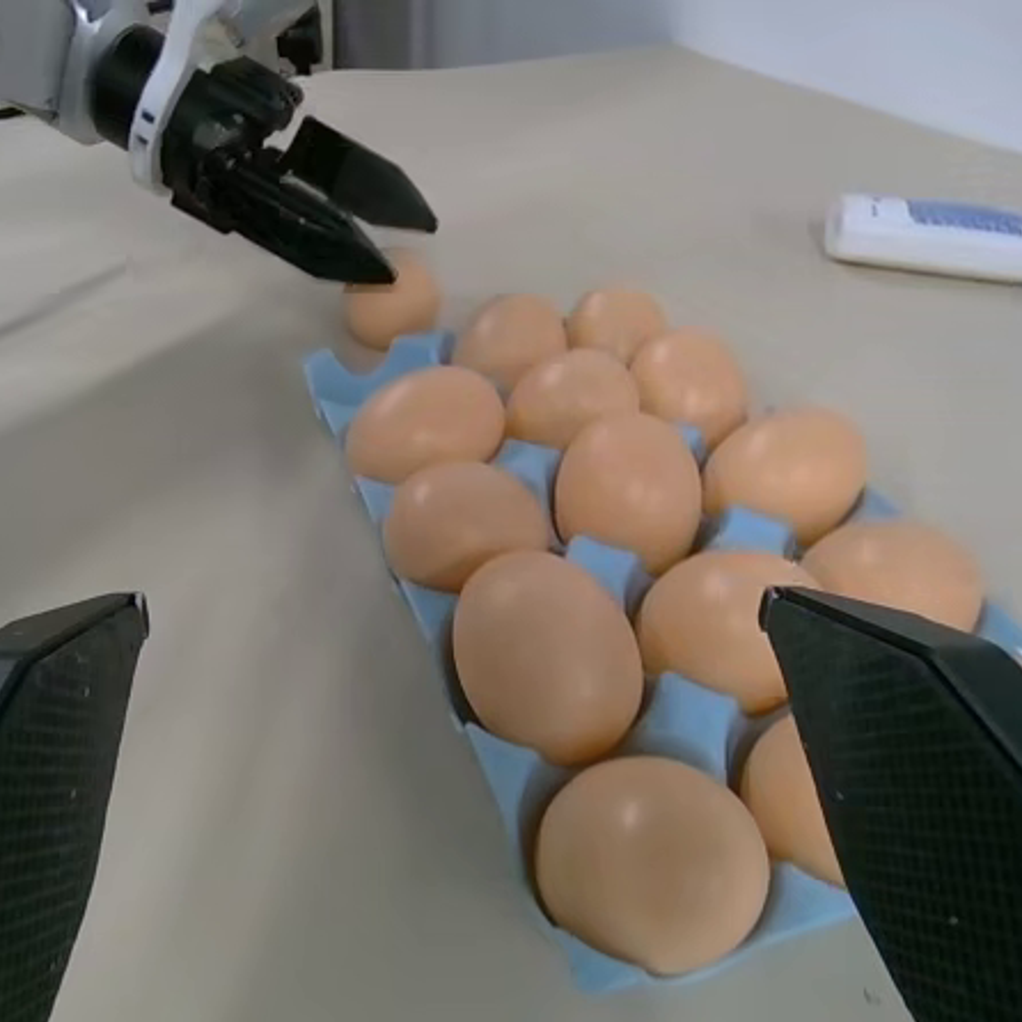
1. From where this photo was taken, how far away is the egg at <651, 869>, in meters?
About 0.174 m
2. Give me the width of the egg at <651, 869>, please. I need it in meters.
About 0.045 m
